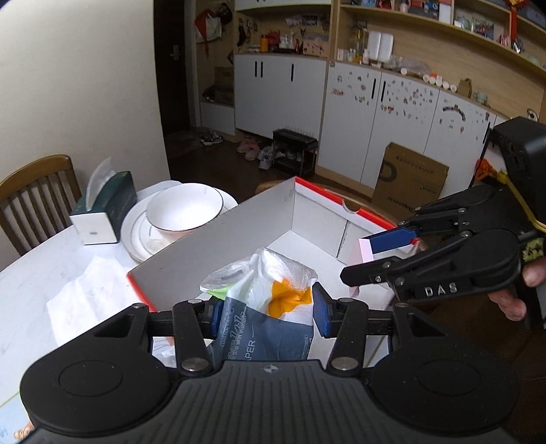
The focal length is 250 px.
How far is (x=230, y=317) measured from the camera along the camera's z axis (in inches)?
4.24

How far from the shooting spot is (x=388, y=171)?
1.548m

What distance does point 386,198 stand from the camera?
1.644 m

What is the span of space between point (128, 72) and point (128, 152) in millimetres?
398

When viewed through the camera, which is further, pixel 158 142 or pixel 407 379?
pixel 158 142

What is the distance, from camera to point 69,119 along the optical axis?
0.755m

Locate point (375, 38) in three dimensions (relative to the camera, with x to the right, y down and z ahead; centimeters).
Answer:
(80.4, -144.8, 143.0)

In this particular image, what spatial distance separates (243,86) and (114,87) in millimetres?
1595

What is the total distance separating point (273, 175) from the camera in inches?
85.46

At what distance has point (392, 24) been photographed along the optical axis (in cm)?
128.9

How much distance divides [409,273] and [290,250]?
0.935 ft

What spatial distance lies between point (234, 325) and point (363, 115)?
1865 millimetres

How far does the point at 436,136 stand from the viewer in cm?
133.7

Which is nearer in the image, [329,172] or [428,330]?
[428,330]

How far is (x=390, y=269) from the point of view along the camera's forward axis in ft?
0.535

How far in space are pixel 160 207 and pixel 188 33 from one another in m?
2.921

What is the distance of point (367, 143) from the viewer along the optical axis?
1713mm

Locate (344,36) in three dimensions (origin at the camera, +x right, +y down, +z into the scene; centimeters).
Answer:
(56.8, -146.0, 149.3)

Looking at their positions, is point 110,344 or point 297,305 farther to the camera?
point 297,305

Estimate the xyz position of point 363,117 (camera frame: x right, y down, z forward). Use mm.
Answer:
(673, -791, 1632)

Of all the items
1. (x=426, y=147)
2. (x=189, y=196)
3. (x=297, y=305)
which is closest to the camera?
(x=297, y=305)

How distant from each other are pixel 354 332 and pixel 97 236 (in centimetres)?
47.6

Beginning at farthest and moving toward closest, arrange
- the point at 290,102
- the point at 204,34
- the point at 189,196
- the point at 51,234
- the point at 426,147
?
the point at 204,34 → the point at 290,102 → the point at 426,147 → the point at 51,234 → the point at 189,196
